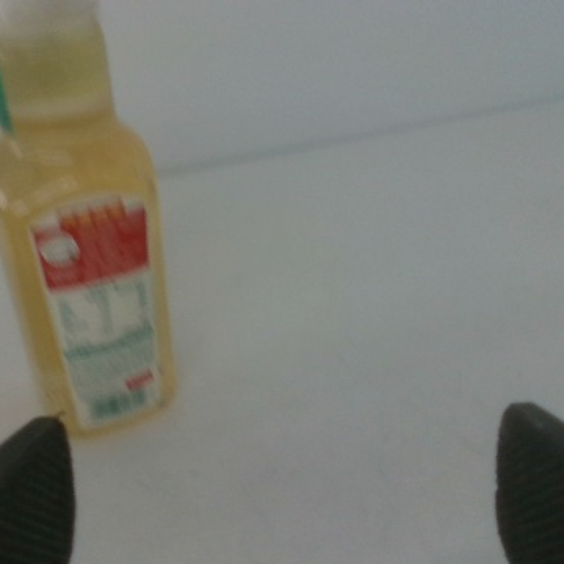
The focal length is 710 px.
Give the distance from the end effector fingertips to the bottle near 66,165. Around 15.6 cm
